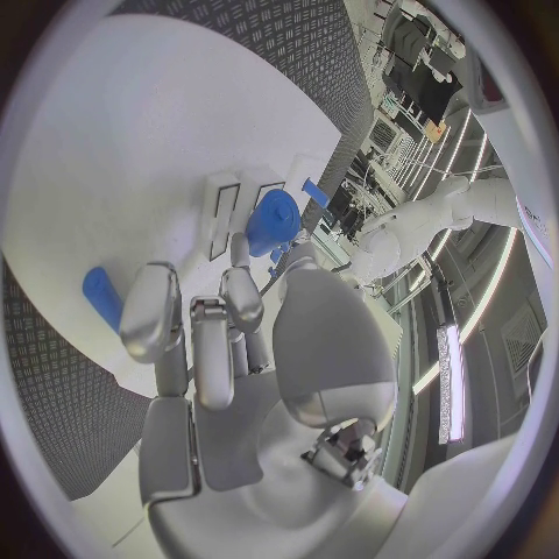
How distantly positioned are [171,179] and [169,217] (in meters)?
0.019

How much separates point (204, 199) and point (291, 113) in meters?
0.099

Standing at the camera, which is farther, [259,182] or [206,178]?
[259,182]

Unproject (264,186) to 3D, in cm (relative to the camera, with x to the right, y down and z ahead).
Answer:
(-0.8, -5.8, 11.6)

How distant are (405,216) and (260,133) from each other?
1.154 feet

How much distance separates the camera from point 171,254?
9.7cm

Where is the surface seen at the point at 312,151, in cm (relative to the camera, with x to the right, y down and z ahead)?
(5.3, -14.3, 18.9)

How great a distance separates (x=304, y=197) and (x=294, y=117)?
0.168 meters

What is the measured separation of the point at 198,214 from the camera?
9.9 cm

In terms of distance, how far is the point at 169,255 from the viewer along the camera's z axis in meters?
0.095

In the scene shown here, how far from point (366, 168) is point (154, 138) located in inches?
31.92

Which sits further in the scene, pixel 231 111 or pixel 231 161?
pixel 231 161

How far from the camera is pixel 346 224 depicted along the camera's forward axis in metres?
1.712

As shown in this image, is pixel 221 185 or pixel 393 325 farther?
pixel 393 325

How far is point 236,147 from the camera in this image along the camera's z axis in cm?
9.1

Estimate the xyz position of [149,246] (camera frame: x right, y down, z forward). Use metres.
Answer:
(-0.076, -0.016, 0.077)

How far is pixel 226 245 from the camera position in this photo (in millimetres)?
136

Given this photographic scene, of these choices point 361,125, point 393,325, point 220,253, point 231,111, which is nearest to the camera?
point 231,111

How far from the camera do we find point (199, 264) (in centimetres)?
13.5

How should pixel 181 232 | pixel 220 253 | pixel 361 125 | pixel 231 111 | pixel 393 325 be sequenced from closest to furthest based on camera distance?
pixel 231 111
pixel 181 232
pixel 220 253
pixel 361 125
pixel 393 325

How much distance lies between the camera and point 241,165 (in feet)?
0.347

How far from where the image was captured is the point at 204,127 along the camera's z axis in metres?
0.064

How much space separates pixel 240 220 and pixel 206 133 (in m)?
0.065
